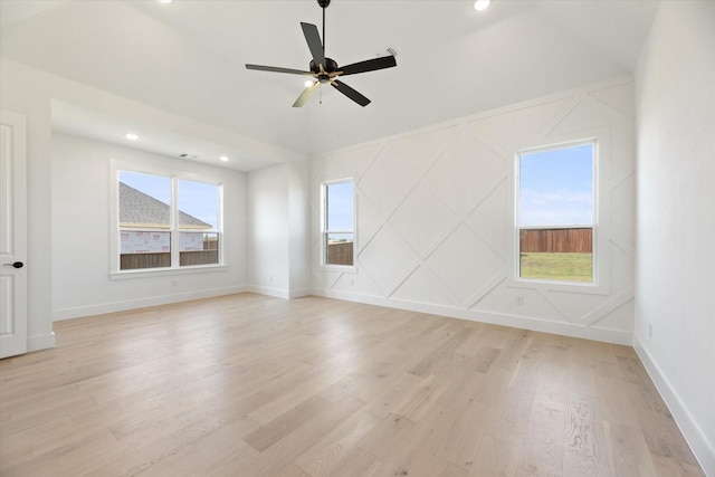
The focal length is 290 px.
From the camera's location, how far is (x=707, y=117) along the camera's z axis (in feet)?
5.06

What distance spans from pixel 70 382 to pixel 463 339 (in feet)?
12.3

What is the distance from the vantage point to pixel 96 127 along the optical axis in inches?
157

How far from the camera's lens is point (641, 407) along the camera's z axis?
6.57ft

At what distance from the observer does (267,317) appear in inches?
172

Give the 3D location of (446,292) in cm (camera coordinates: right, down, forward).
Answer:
(136, 82, 440)

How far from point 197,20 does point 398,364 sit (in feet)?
13.7

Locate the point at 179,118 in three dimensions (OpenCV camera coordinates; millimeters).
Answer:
(-2599, -1744, 4188)

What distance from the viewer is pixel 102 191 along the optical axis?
4.62 metres

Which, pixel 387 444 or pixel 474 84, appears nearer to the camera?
pixel 387 444

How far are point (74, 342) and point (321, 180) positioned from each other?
174 inches

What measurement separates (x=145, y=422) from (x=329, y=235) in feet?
14.8

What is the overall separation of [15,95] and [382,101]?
4206 millimetres

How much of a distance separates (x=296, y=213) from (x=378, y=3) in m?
3.86

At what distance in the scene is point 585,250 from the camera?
3.48 metres

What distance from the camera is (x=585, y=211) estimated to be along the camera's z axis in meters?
3.49

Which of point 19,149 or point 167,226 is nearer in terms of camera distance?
point 19,149

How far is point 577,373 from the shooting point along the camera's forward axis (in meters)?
2.52

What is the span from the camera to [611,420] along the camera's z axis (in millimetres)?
1857

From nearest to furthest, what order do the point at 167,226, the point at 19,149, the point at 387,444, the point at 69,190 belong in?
the point at 387,444, the point at 19,149, the point at 69,190, the point at 167,226

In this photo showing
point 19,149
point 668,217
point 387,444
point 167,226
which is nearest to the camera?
point 387,444

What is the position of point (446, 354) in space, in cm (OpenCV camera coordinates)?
(91, 119, 294)
